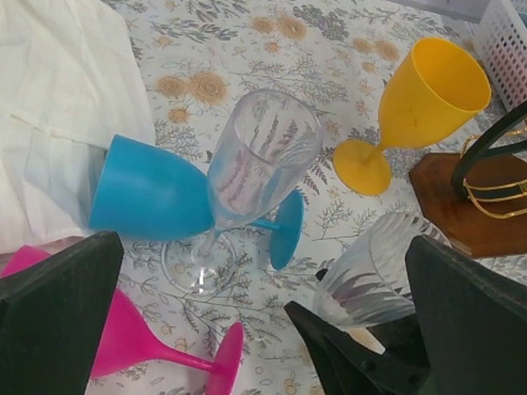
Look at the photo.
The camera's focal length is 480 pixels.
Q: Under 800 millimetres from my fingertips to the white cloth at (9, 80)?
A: yes
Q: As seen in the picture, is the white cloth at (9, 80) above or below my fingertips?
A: above
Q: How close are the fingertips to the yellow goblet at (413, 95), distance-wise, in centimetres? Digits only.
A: 31.0
